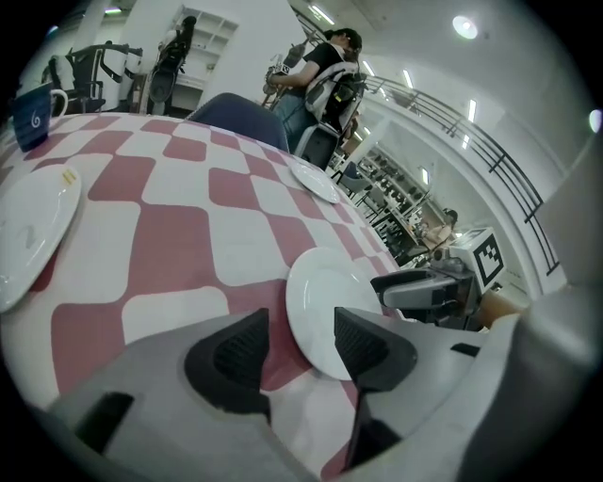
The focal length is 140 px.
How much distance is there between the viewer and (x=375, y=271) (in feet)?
0.878

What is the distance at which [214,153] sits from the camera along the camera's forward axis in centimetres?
19.4

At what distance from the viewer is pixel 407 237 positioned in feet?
5.435

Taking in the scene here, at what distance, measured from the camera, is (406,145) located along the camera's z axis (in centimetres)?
307.7

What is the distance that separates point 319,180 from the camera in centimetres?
39.5

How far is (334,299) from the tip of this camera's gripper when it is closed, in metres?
0.052

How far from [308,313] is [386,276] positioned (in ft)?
0.553

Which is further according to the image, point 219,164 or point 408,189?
point 408,189

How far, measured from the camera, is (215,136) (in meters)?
0.231

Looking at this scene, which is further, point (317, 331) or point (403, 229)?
point (403, 229)

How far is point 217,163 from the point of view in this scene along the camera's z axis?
18.3cm

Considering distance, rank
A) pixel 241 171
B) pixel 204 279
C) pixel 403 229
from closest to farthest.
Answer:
1. pixel 204 279
2. pixel 241 171
3. pixel 403 229

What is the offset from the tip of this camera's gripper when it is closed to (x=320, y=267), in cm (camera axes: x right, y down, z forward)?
(1.5, -2.1, 5.7)

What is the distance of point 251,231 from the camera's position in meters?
0.149

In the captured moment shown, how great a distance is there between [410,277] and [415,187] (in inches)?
165.93

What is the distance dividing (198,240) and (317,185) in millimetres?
319

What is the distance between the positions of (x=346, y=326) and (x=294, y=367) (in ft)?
0.190

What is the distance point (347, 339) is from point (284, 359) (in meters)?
0.053

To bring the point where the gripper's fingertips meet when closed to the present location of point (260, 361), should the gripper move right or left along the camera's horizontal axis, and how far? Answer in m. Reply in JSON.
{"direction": "left", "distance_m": 0.037}

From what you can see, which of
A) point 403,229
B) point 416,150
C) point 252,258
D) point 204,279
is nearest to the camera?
point 204,279

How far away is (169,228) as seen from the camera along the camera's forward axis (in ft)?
0.311

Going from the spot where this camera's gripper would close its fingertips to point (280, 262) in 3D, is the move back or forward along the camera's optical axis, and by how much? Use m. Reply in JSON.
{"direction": "forward", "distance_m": 0.037}

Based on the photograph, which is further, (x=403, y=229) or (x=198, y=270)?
(x=403, y=229)

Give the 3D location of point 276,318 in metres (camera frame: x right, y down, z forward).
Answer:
(-0.021, 0.064, 0.108)

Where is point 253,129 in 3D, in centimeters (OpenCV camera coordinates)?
(-17.4, -40.5, 42.4)

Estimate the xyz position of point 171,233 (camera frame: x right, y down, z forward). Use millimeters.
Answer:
(-109, -6, 94)

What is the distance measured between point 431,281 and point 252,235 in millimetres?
226
